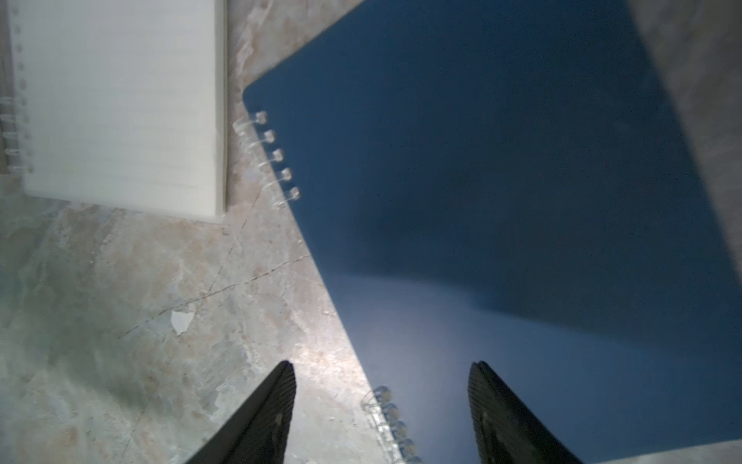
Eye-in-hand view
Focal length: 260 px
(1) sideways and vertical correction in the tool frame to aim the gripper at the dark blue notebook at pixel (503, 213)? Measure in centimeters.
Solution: 5.5 cm to the right and 4.2 cm up
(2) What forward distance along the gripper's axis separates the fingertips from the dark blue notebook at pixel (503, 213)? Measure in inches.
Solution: 1.7 in
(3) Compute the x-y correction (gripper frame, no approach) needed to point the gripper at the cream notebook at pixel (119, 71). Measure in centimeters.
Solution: 14.9 cm to the left and 9.7 cm up
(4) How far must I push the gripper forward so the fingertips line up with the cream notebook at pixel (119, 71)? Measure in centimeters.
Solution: 10.7 cm
